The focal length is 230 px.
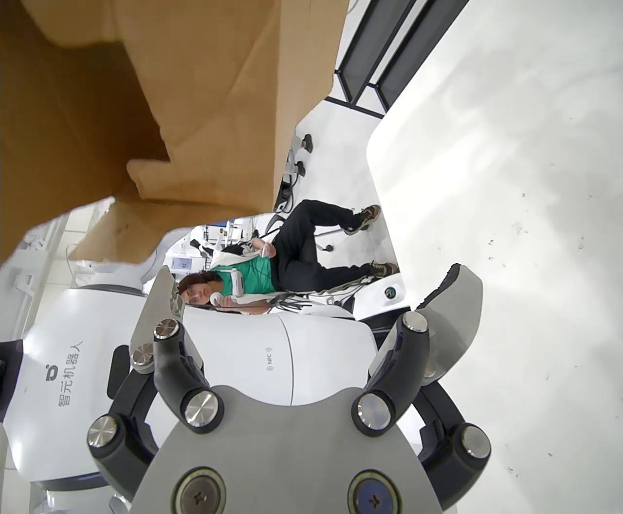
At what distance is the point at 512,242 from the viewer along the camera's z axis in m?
0.27

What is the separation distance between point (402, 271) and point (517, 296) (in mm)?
194

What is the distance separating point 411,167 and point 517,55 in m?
0.21

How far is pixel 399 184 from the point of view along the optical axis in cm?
45.9

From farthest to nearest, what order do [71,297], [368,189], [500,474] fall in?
[368,189], [71,297], [500,474]

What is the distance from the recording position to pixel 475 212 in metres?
0.31

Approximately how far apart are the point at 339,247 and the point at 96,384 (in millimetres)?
1672

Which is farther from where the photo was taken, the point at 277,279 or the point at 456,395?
the point at 277,279

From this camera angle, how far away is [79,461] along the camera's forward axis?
0.25 meters

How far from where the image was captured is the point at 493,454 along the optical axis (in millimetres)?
254

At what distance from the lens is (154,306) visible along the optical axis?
0.10 m

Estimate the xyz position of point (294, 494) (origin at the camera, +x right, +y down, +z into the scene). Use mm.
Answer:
(-1, 52, 45)

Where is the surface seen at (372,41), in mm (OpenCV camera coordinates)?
(308, -846, 913)

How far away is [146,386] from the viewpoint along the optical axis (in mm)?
79

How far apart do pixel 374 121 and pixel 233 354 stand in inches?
67.43

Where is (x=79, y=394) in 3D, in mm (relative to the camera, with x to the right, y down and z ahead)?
(-270, 184, 265)

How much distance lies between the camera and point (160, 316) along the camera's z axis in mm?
95

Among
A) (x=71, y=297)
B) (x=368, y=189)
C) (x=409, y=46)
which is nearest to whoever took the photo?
(x=71, y=297)

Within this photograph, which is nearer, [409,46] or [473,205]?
[473,205]

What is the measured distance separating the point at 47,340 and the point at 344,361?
460 millimetres

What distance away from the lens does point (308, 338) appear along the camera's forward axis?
0.44m

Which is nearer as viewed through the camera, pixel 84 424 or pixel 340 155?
pixel 84 424

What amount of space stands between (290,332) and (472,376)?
11.52 inches
